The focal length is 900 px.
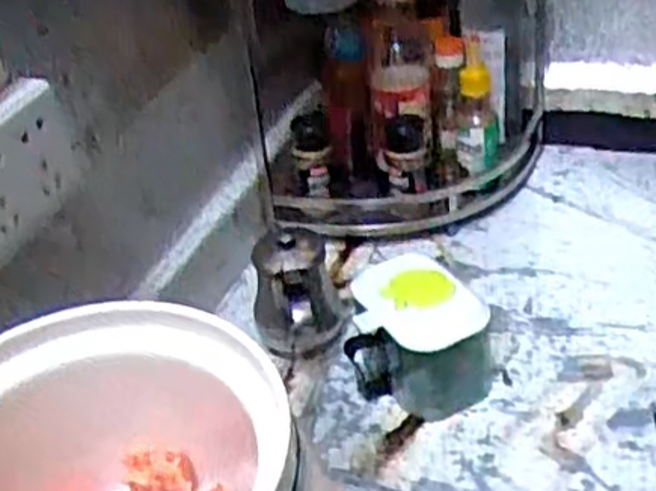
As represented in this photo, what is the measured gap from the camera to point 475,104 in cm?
92.2

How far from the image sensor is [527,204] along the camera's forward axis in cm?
96.2

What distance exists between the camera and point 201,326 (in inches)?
19.84

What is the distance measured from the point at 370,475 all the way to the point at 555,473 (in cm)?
13.6

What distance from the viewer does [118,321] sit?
506 millimetres

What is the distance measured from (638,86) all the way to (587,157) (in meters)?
0.094

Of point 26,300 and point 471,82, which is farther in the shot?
point 471,82

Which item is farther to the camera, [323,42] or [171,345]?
[323,42]

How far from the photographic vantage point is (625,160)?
99.7 centimetres

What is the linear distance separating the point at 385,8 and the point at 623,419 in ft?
1.442

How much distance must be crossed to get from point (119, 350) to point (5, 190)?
0.442 ft

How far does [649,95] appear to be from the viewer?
3.205ft

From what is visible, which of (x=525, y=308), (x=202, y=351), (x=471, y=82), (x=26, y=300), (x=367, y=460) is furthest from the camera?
(x=471, y=82)

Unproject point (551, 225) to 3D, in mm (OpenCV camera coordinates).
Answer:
(231, -21, 932)

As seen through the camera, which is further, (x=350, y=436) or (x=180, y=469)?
(x=350, y=436)

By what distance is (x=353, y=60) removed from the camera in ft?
3.181

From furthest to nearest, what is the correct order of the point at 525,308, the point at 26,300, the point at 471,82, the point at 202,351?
the point at 471,82, the point at 525,308, the point at 26,300, the point at 202,351

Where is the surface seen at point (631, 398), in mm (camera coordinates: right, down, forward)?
(240, 121, 715)

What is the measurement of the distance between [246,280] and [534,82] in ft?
1.326

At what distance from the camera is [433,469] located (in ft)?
2.214

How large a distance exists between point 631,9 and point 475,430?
516 mm

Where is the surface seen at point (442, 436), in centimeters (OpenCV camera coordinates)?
(8.9, 14.9, 70.3)

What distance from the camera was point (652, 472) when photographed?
0.654 metres
